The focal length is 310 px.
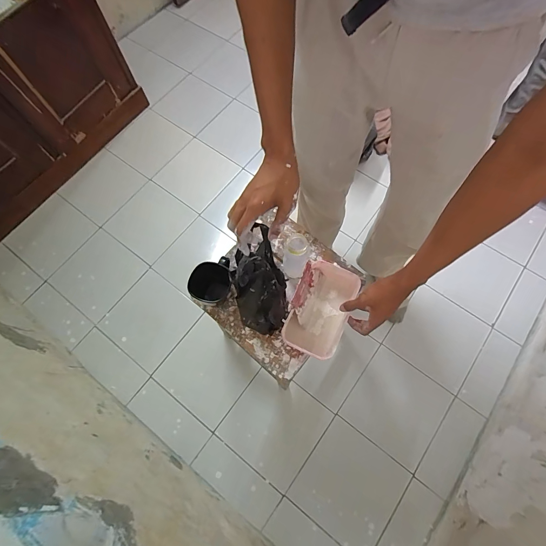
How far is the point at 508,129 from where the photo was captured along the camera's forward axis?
1.047ft

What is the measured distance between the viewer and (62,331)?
1167 millimetres

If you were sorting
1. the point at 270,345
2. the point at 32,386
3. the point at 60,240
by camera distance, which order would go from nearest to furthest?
the point at 270,345 < the point at 32,386 < the point at 60,240

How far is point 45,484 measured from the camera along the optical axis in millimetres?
550

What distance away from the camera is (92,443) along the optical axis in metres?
0.768

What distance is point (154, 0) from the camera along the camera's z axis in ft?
5.708

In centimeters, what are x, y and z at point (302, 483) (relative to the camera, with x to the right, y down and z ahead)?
(9.6, 69.0, 102.1)

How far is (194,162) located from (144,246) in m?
0.468

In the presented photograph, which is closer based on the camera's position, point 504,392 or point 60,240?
point 504,392

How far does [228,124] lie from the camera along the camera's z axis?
1503 mm

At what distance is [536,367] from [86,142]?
1945 mm

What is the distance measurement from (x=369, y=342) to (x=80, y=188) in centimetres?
138.5

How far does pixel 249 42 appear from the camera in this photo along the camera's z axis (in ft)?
1.269

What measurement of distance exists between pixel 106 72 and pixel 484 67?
1442 millimetres

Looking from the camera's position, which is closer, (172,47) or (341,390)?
(341,390)

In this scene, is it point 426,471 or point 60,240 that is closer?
point 426,471

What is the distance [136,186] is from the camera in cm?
139.8

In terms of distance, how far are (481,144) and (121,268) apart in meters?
1.246

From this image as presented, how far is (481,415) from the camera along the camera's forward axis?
1.054m

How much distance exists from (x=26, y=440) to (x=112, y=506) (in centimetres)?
21.4

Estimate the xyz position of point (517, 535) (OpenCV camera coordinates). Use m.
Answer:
(0.570, 0.613, 0.729)

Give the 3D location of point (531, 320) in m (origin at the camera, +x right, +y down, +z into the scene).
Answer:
(0.964, 0.179, 1.164)

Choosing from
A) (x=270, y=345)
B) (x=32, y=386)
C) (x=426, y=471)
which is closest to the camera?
(x=270, y=345)
